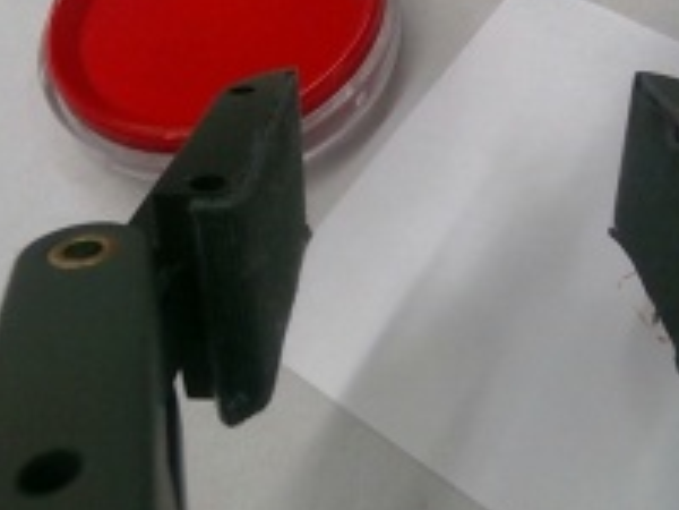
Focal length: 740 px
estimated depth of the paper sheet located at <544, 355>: 5.1 in.
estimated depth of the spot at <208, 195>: 3.1 in.
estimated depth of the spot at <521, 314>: 5.2 in.
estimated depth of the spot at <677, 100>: 3.6 in.
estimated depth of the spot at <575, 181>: 5.6 in.
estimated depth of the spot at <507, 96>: 6.1 in.
